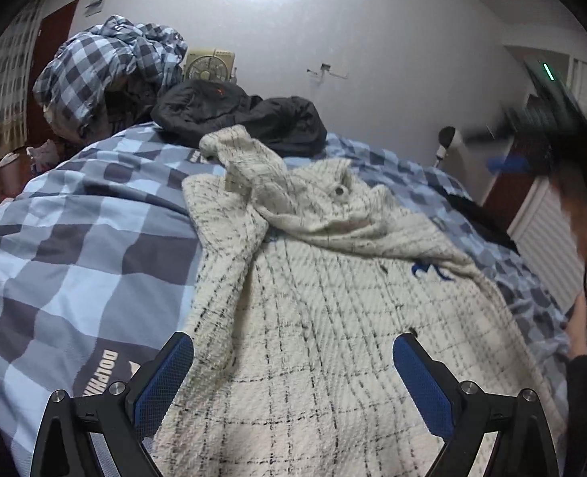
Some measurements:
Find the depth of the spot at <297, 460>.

109 mm.

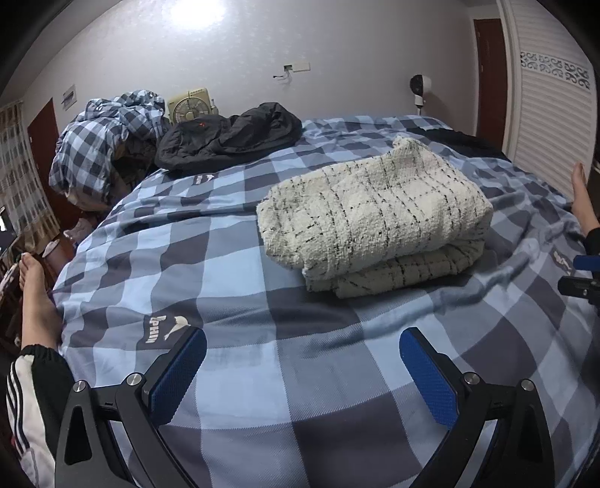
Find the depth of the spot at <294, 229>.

213 mm.

